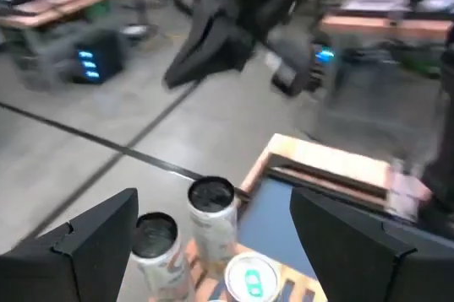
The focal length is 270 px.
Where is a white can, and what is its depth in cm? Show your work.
Location: (157, 254)
Opposite edges: (138, 267), (184, 253)
Apparent span = √((184 − 138)² + (267 − 253)²) = 48 px
Actual span ≈ 4.9 cm
Distance from the camera = focal length × actual span ÷ apparent span = 270 × 4.9 ÷ 48 = 27.6 cm
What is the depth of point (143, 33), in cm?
390.1
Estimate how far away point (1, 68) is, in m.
4.074
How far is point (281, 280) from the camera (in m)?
0.387
